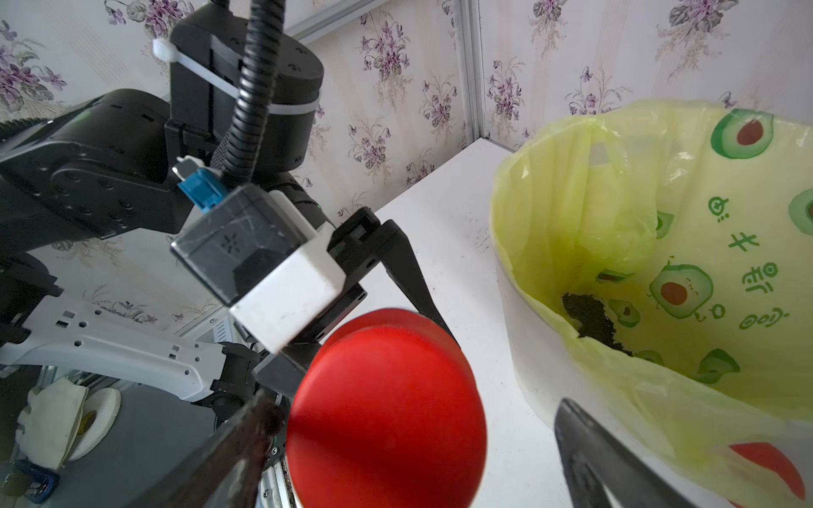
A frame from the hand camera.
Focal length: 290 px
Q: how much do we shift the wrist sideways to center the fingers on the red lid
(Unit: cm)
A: 0.7 to the left
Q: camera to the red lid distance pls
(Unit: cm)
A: 9.0
